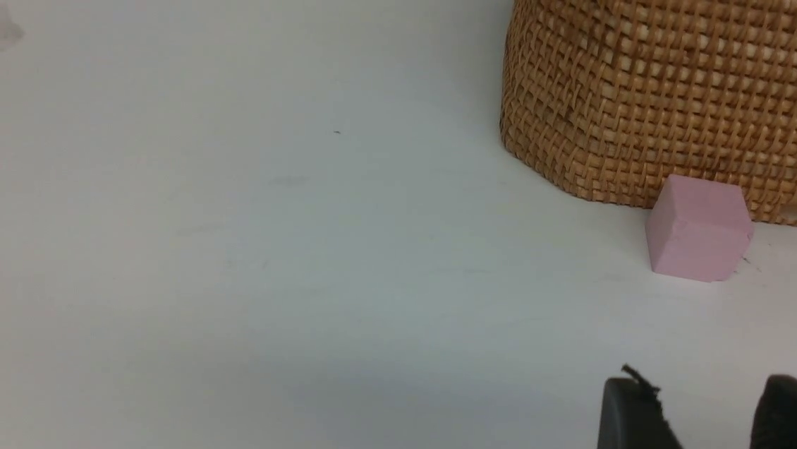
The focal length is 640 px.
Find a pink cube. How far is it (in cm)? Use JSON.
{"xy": [697, 224], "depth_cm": 28.4}
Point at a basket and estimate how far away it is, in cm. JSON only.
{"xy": [738, 92], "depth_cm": 29.0}
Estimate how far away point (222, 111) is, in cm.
35.7
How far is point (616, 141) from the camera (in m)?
0.31
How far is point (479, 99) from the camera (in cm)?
40.8
